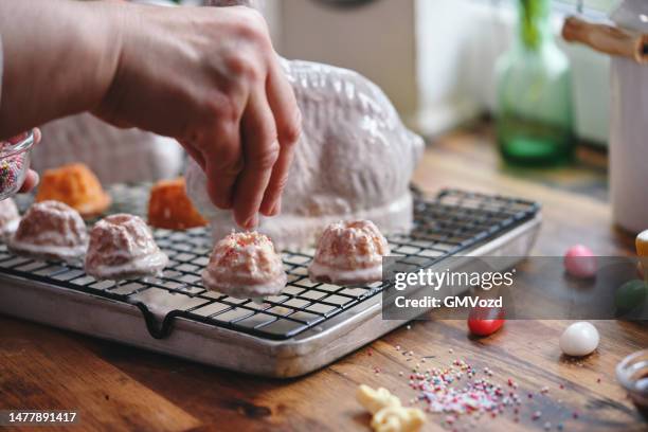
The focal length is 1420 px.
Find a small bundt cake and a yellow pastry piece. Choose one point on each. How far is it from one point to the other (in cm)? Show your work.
Small bundt cake: at (123, 249), depth: about 80.0 cm
Yellow pastry piece: at (74, 190), depth: about 93.6 cm
Gap in the image plane: about 6.3 cm
Depth gap = 93.6 - 80.0 = 13.6 cm
Straight-line distance = sqrt(gap in the image plane^2 + depth gap^2) = sqrt(6.3^2 + 13.6^2) = 15.0 cm
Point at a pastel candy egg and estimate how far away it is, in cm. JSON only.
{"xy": [579, 339], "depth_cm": 73.4}
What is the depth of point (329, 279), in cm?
78.4
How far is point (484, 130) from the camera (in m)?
1.234
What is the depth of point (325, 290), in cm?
76.8
